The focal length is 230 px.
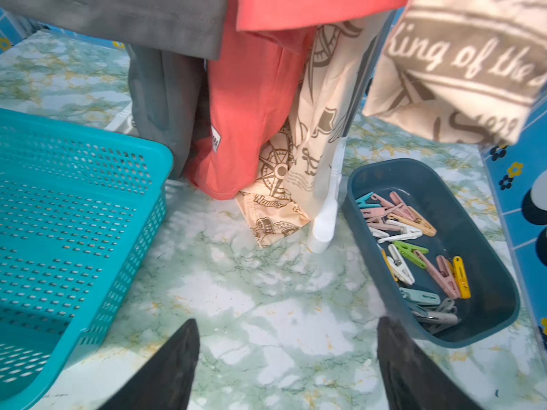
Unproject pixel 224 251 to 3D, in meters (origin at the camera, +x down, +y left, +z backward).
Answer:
(0.065, 0.073, -0.350)

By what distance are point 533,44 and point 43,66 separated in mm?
778

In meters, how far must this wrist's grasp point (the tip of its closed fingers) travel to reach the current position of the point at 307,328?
0.239

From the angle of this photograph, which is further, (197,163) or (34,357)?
(197,163)

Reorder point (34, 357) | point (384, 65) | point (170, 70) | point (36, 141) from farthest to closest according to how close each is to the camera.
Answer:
1. point (36, 141)
2. point (34, 357)
3. point (170, 70)
4. point (384, 65)

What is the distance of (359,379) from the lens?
0.283 metres

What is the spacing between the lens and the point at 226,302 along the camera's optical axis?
0.314m

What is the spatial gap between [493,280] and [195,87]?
441 mm

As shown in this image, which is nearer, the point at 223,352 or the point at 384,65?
the point at 384,65

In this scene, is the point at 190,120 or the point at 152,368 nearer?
the point at 152,368

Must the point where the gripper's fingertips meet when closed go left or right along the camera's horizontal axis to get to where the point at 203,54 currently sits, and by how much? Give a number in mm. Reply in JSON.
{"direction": "left", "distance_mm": 49}

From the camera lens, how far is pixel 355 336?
0.306m

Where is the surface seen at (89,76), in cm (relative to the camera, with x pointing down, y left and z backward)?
(-26.5, 40.7, -51.5)

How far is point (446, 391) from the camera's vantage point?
0.061m

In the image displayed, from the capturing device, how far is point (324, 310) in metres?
0.319

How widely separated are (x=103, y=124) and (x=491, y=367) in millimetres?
730

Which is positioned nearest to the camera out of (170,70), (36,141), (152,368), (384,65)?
(152,368)

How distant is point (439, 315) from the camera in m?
0.304

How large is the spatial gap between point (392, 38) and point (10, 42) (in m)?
0.901

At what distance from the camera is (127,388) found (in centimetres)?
6.1

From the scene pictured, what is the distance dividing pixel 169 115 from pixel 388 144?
0.444m

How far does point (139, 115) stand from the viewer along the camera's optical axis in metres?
0.291

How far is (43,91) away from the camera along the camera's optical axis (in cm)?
48.1

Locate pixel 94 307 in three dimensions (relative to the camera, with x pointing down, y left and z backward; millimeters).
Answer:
(85, 159, -211)

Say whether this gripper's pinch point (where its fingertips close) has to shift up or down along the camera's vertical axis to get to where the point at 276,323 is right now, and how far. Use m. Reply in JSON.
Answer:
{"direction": "down", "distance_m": 0.098}

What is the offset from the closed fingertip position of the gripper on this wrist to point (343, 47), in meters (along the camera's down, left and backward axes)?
(-0.142, -0.040, -0.046)
